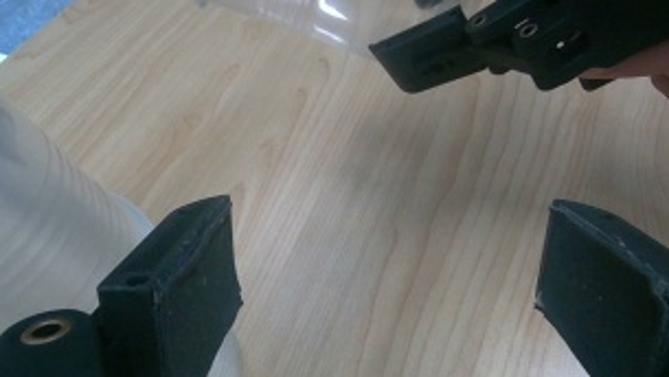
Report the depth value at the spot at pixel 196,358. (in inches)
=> around 3.2 in
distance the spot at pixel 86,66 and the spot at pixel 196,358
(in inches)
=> around 13.9 in
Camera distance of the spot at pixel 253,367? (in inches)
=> around 8.3 in
